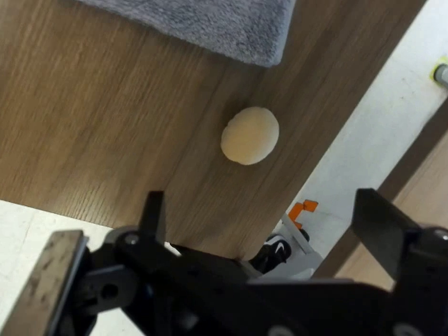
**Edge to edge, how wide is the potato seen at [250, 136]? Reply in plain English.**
Around 2.2 inches across.

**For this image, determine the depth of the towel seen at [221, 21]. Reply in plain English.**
10.4 inches from the camera.

